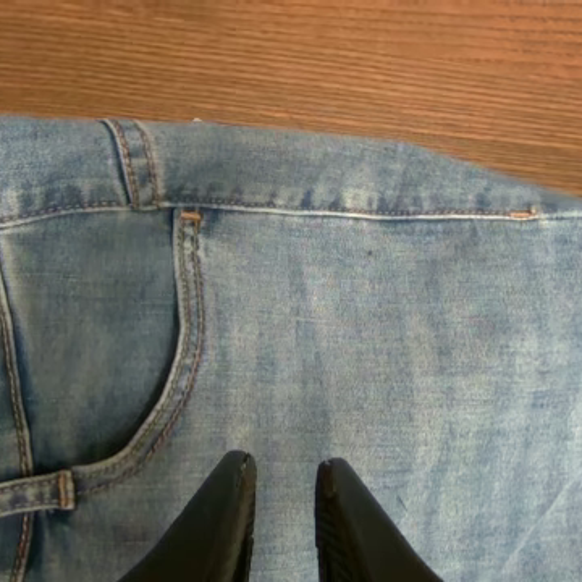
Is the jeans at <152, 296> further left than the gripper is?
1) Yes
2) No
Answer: 1
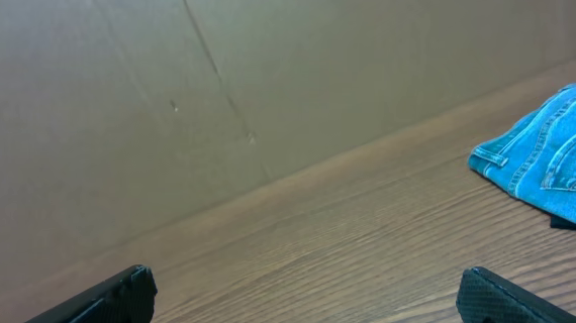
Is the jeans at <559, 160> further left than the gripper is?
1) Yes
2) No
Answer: 2
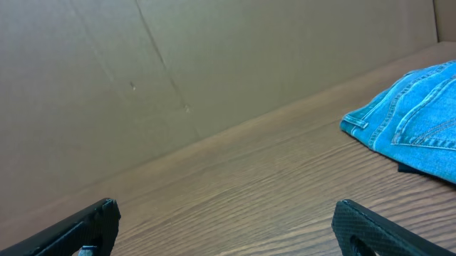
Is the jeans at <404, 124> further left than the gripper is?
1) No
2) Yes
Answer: 1
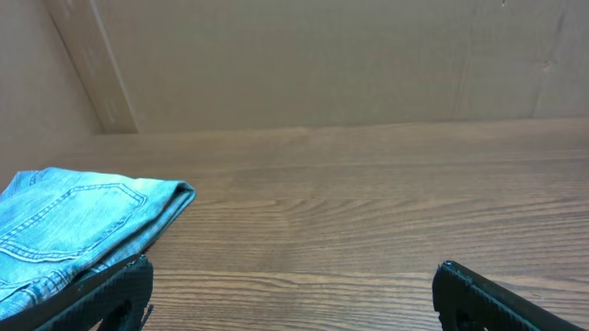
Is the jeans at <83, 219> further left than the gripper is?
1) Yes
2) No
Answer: 1
